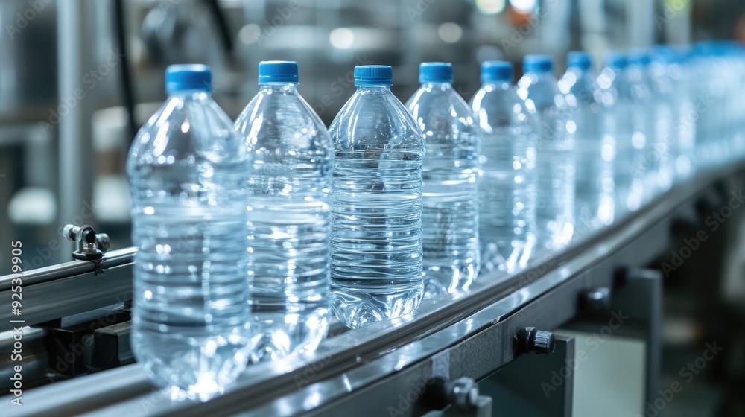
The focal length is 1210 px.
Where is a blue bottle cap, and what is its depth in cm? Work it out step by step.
Position in the image: (188, 78)
Edge pixels: (165, 79), (211, 77)
Apparent size = √((211 - 165)² + (79 - 77)²) = 46 px
Physical size ≈ 2.9 cm
Depth = focal length × physical size / apparent size = 1210 × 2.9 / 46 = 76.3 cm
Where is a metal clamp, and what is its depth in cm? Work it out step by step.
Position in the image: (86, 242)
Edge pixels: (63, 228), (103, 252)
Apparent size = √((103 - 63)² + (252 - 228)²) = 47 px
Physical size ≈ 3.6 cm
Depth = focal length × physical size / apparent size = 1210 × 3.6 / 47 = 92.7 cm
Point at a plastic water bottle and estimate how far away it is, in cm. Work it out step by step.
Position in the image: (189, 241)
Edge pixels: (187, 65), (191, 395)
Apparent size = √((191 - 187)² + (395 - 65)²) = 330 px
Physical size ≈ 21.5 cm
Depth = focal length × physical size / apparent size = 1210 × 21.5 / 330 = 78.8 cm
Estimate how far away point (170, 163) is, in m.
0.789
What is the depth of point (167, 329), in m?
0.771
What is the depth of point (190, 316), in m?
0.771
